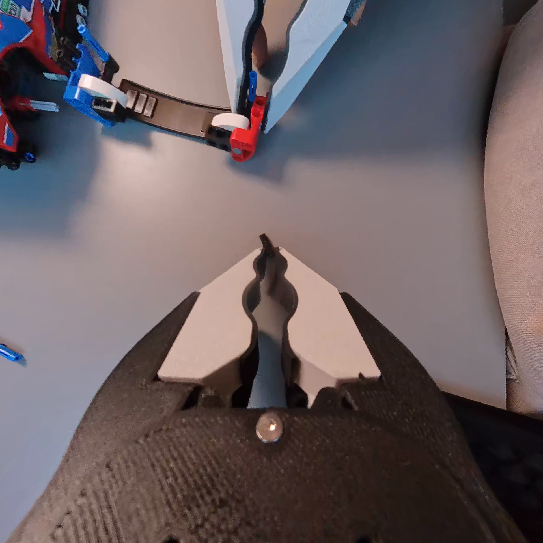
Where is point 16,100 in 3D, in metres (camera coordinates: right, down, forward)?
(-0.157, -0.105, 0.140)

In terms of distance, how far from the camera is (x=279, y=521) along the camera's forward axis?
38 millimetres

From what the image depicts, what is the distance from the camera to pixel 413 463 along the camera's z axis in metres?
0.04

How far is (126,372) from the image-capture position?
6.5 cm

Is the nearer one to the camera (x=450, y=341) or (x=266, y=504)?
(x=266, y=504)

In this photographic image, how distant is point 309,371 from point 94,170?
7.52 inches

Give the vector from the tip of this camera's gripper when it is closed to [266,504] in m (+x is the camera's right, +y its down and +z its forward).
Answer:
(-0.001, 0.055, -0.113)

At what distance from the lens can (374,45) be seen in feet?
0.54

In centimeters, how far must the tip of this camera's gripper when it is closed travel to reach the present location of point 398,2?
20.4

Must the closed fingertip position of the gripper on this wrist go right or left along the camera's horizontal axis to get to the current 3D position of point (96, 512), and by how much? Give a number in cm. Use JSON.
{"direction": "left", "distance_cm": 3.0}

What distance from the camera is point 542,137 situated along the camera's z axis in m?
0.13

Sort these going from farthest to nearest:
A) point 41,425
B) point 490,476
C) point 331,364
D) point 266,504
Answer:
point 41,425 > point 490,476 > point 331,364 > point 266,504

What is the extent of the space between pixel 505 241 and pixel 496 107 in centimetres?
8.8

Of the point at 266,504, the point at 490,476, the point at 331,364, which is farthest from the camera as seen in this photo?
the point at 490,476

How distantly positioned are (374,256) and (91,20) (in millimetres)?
263

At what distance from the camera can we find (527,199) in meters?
0.13

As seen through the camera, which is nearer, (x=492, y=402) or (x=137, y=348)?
(x=137, y=348)

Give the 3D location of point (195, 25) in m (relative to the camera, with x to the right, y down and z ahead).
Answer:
(-0.055, -0.178, 0.165)

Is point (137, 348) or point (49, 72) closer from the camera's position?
point (137, 348)

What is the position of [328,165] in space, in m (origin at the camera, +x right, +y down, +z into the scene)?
(0.040, -0.075, 0.160)

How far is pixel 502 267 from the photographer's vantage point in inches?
5.50

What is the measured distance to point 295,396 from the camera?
150 mm

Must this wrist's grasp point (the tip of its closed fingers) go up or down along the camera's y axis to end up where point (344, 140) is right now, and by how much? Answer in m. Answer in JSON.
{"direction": "up", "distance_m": 0.078}

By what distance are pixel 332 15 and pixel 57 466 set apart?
301 millimetres

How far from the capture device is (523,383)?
14.4cm

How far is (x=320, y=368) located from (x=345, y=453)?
22 millimetres

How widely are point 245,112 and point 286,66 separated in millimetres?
36
